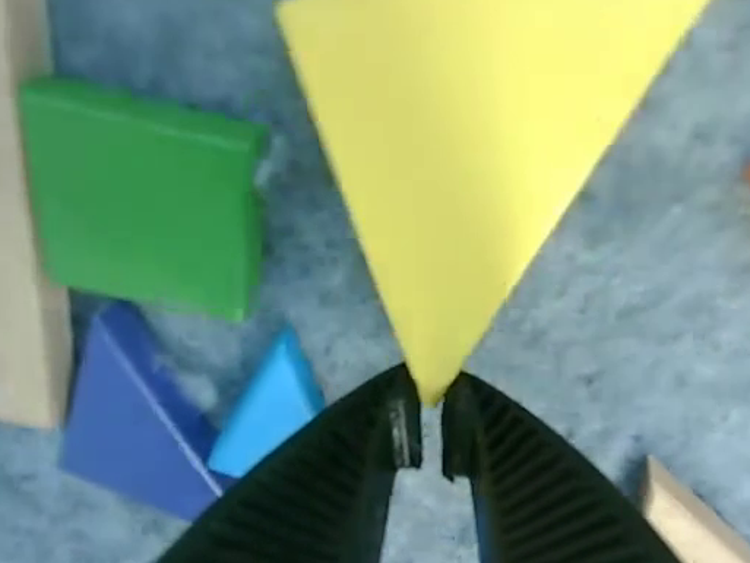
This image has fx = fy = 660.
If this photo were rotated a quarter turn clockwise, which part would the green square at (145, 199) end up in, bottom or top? top
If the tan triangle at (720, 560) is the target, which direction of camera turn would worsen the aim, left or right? left
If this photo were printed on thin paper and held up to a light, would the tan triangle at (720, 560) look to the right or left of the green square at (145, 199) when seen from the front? right
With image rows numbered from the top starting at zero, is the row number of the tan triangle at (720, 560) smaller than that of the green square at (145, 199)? no
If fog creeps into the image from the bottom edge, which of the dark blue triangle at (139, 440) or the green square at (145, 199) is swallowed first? the dark blue triangle
